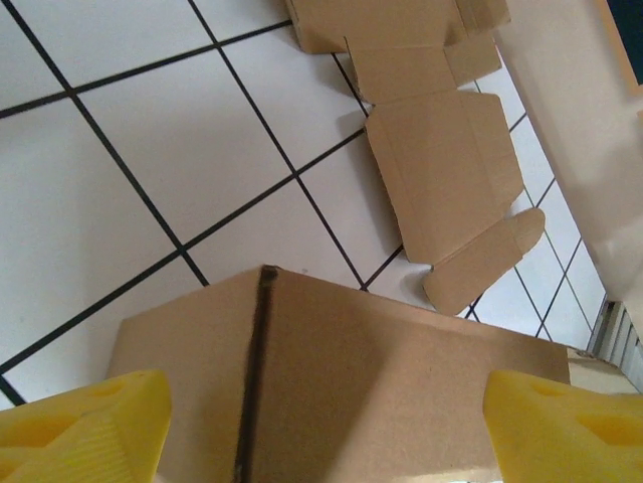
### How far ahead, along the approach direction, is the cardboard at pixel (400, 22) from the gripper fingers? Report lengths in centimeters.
Estimated 37.5 centimeters.

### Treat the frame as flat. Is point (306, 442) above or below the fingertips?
In the frame, point (306, 442) is below the fingertips.

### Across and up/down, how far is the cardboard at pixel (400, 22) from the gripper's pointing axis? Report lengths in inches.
It's 3.0 inches to the right and 3.7 inches up in the gripper's frame.

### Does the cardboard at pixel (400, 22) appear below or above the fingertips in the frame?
The cardboard at pixel (400, 22) appears above the fingertips in the frame.

